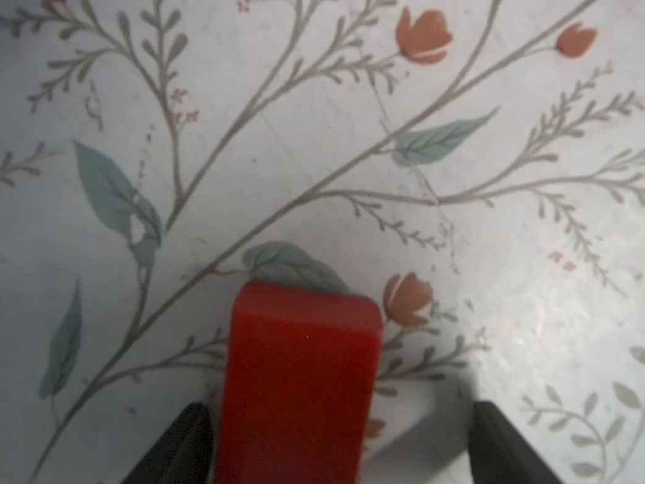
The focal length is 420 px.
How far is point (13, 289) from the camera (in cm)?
9.3
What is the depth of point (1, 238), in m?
0.092
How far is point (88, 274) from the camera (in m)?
0.092
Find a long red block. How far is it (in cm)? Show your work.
Pixel: (306, 337)
Edges: (220, 418), (364, 435)
Size in pixels = √((364 − 220)² + (435 − 418)²) = 145 px
Actual size ≈ 2.9 cm
Distance from the camera = focal length × actual size ÷ size in pixels = 420 × 2.9 ÷ 145 = 8.4 cm
